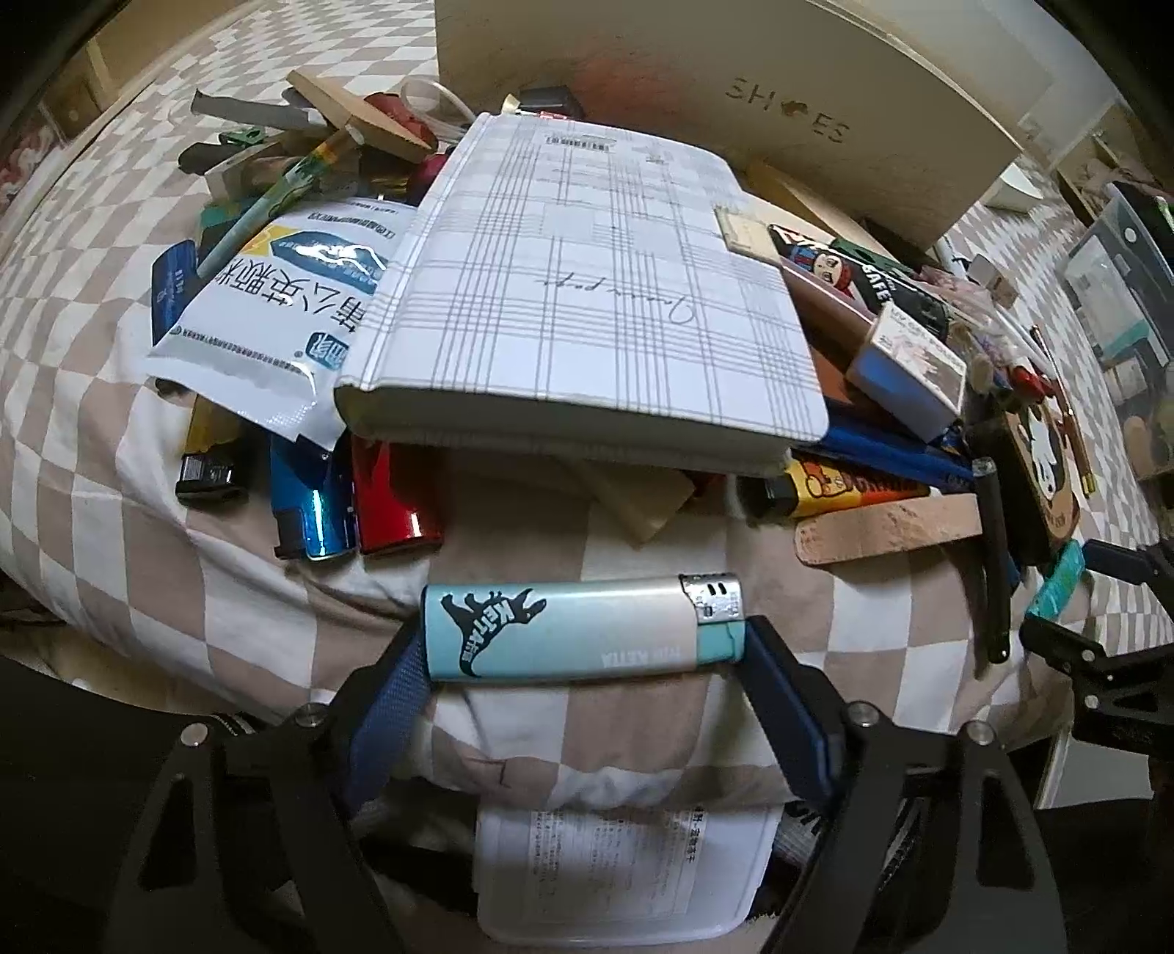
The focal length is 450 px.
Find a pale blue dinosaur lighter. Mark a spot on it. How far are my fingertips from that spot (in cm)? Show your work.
Where the fingertips would meet: pixel (581, 620), depth ~ 13.1 cm
Pale blue dinosaur lighter: pixel (579, 630), depth ~ 10.0 cm
Ahead = object depth - fingertip depth = 10.0 - 13.1 = -3.1 cm
Right of the fingertips ~ -0.1 cm
Down from the fingertips ~ -0.6 cm
Straight-line distance = sqrt(ahead**2 + right**2 + down**2) = sqrt((-3.1)**2 + (-0.1)**2 + (-0.6)**2) = 3.2 cm
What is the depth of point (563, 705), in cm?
10.4
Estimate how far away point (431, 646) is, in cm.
9.6
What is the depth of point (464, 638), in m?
0.097
